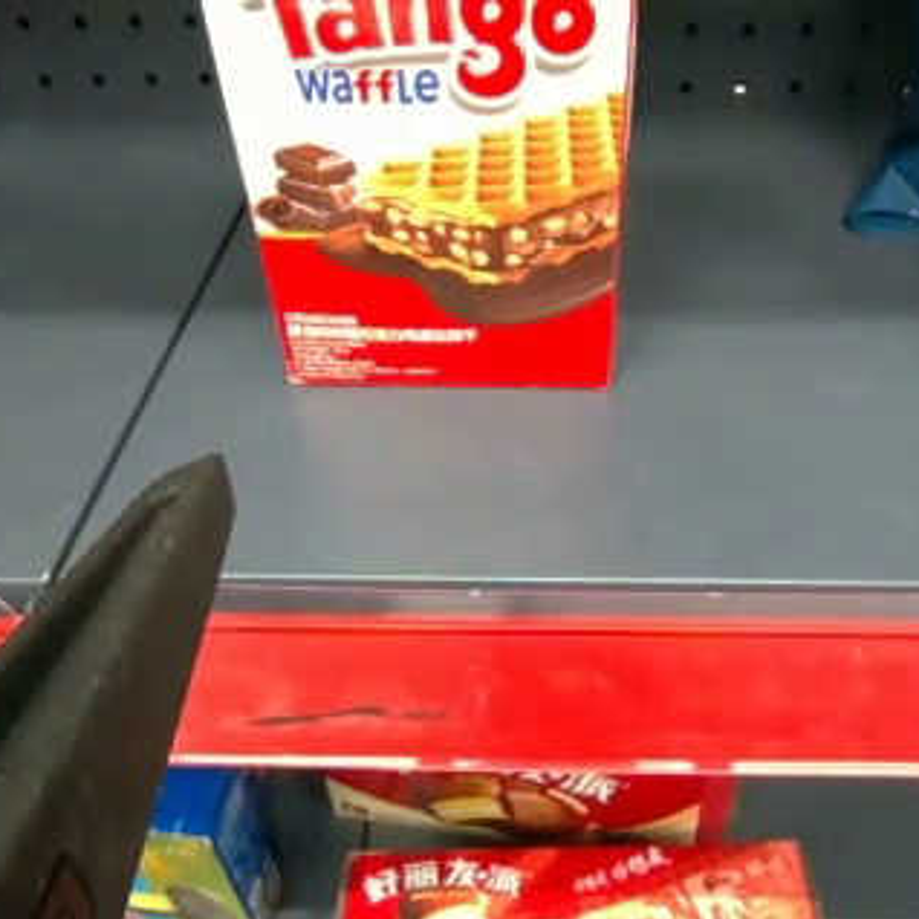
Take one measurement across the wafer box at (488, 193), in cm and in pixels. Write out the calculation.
Actual size ≈ 9.7 cm
Edge pixels: (247, 193), (622, 193)
Apparent size = 622 - 247 = 375 px
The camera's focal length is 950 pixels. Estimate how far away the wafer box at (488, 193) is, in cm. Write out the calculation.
Depth = focal length * actual size / apparent size = 950 * 9.7 / 375 = 24.6 cm
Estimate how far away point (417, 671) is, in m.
0.230
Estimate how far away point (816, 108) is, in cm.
46.0
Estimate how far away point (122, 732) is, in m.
0.089
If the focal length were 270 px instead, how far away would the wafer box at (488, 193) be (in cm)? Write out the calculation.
Depth = focal length * actual size / apparent size = 270 * 9.7 / 375 = 7.0 cm
